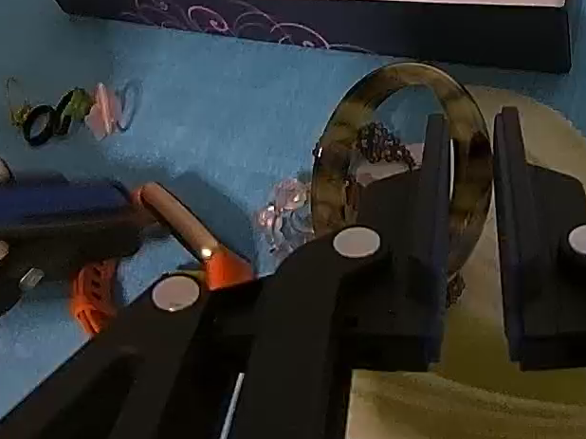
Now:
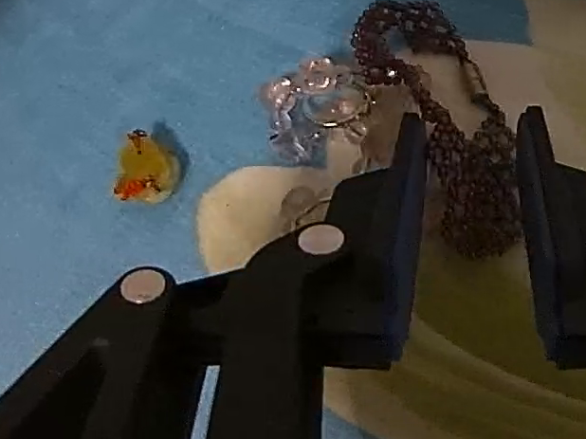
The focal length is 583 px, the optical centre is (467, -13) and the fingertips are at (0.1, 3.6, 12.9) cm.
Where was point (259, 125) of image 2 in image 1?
[258, 246]
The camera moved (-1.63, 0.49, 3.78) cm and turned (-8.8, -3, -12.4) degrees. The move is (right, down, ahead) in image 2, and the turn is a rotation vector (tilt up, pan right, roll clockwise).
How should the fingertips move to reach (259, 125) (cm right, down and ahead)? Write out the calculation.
In image 1: (258, 246)
Lens distortion: too large to triangulate
Depth by eye: about 14.4 cm
Right of the camera: about -5.5 cm
Down from the camera: about 3.6 cm
Offset = (right, down, depth) - fingertips = (-5.5, 3.6, 14.4) - (0.1, 3.6, 12.9) = (-5.6, 0.0, 1.5) cm
Between the fingers? no
